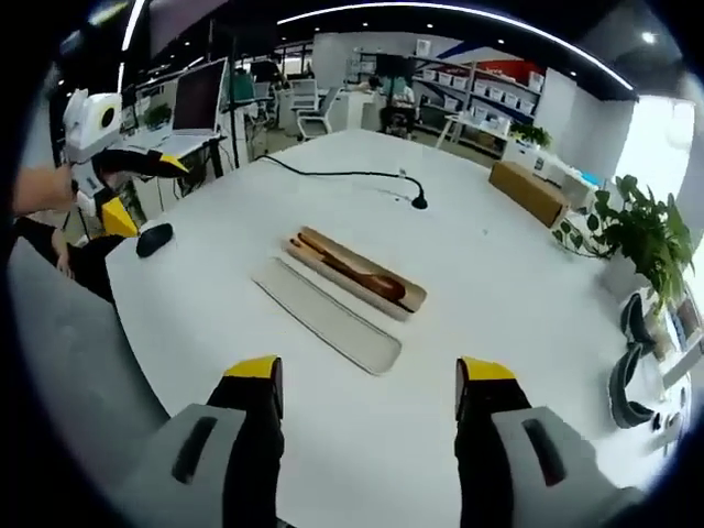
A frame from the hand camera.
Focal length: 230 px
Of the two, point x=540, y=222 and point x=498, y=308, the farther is point x=540, y=222.
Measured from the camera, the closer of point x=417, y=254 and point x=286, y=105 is point x=417, y=254.
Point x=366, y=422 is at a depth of 20.1 cm.
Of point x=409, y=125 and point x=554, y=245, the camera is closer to point x=554, y=245.
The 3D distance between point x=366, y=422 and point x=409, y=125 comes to 470.1 cm.
